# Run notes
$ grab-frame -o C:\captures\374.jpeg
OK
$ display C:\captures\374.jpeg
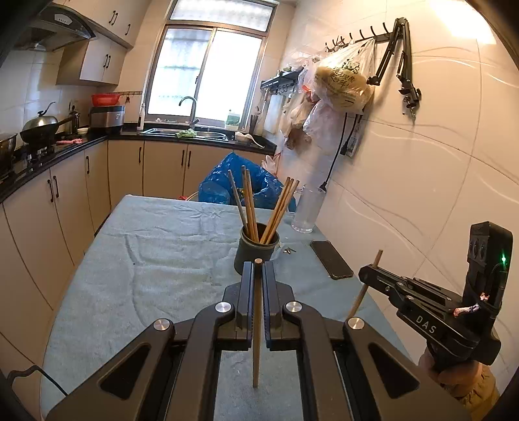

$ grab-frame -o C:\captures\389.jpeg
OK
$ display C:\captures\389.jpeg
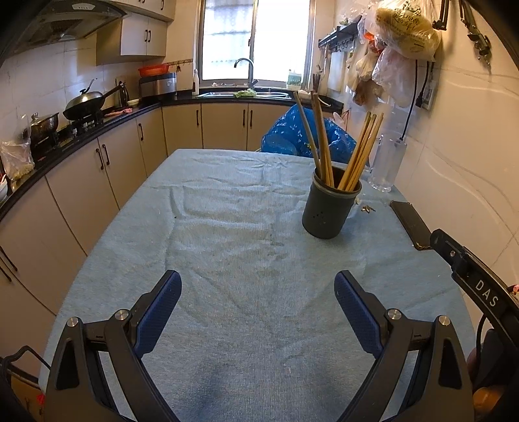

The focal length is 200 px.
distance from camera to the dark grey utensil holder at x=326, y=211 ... 29.6cm
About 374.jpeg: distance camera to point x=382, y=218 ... 56.7cm
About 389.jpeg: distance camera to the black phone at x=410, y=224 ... 36.4cm
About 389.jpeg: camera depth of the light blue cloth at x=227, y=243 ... 30.6cm
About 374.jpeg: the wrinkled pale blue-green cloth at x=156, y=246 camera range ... 43.3cm
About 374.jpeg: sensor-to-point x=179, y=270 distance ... 39.2cm
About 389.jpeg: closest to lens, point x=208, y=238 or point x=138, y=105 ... Point x=208, y=238
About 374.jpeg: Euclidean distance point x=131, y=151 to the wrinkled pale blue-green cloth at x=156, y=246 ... 132.3cm
